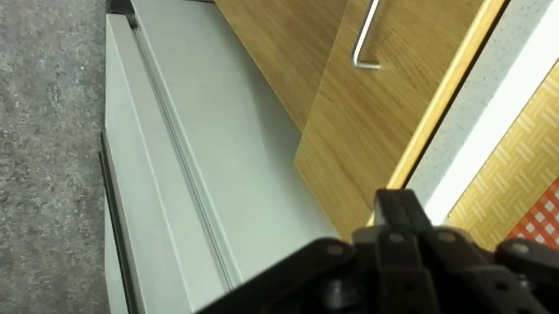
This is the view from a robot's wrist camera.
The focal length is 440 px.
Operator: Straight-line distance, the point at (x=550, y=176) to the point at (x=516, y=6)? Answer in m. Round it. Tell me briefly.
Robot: 0.12 m
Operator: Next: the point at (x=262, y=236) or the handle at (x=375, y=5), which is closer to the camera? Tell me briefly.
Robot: That's the handle at (x=375, y=5).
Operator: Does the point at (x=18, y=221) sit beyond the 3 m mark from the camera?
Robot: no
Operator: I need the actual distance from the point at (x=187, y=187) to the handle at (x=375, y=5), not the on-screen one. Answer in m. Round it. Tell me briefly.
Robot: Somewhere around 0.34 m.
